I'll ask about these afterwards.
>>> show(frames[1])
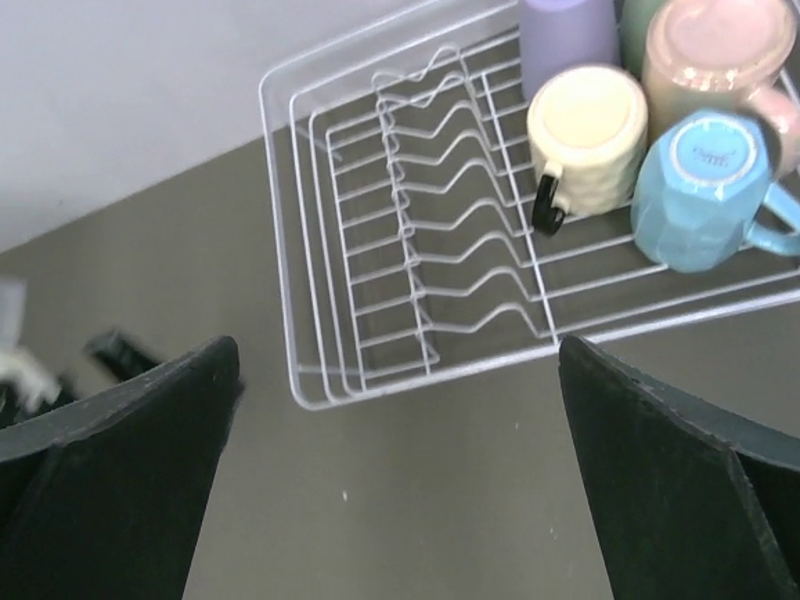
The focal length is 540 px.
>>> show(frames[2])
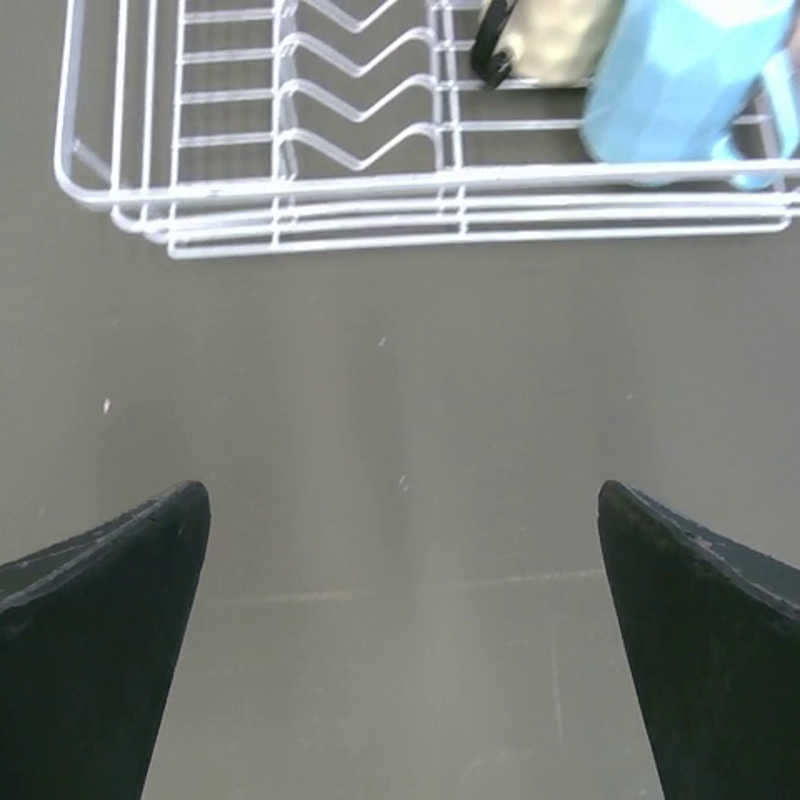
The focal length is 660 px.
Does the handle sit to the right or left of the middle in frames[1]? right
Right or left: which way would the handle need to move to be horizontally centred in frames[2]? left
